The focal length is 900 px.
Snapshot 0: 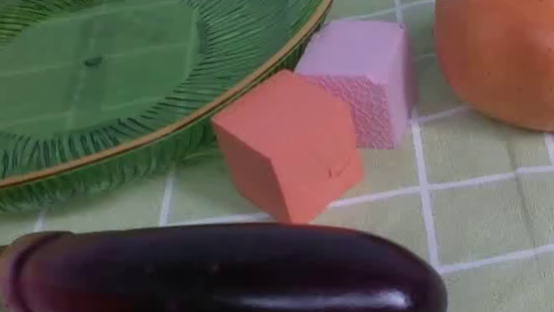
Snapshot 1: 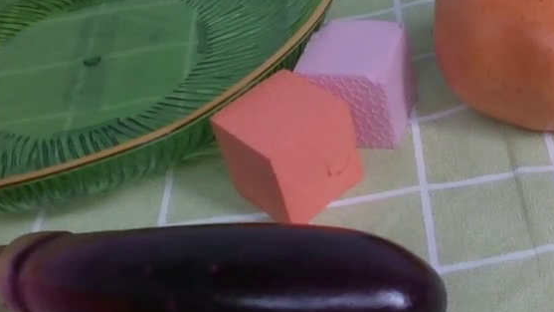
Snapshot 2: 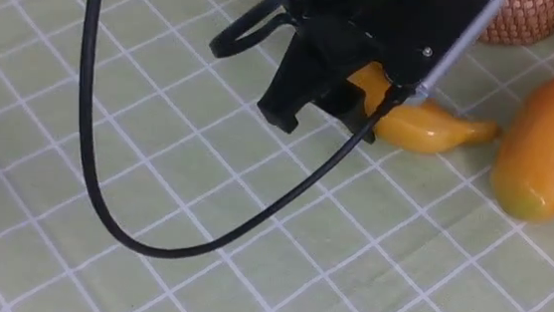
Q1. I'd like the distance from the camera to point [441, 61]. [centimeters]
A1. Around 48.0 cm

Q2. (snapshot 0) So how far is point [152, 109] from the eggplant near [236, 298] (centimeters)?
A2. Around 15.4 cm

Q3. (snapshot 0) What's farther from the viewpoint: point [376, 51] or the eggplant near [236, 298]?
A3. Point [376, 51]

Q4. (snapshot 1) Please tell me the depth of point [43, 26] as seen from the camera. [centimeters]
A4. Around 45.9 cm

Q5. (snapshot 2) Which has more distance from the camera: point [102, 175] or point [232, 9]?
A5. Point [232, 9]

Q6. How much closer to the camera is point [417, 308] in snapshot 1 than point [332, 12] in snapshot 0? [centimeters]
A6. 17.6 cm

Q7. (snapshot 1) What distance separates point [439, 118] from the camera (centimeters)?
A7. Around 34.1 cm

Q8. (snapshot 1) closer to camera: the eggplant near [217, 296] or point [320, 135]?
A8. The eggplant near [217, 296]

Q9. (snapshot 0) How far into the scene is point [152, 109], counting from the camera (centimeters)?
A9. Around 38.6 cm

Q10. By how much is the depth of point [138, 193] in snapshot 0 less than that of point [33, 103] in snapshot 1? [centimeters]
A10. 5.9 cm

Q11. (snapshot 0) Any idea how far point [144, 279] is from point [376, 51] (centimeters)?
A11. Around 12.2 cm

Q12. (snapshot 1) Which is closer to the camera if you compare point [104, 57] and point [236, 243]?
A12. Point [236, 243]

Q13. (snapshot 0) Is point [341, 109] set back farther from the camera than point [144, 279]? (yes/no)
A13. Yes

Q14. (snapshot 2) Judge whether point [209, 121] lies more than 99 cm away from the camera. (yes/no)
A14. No

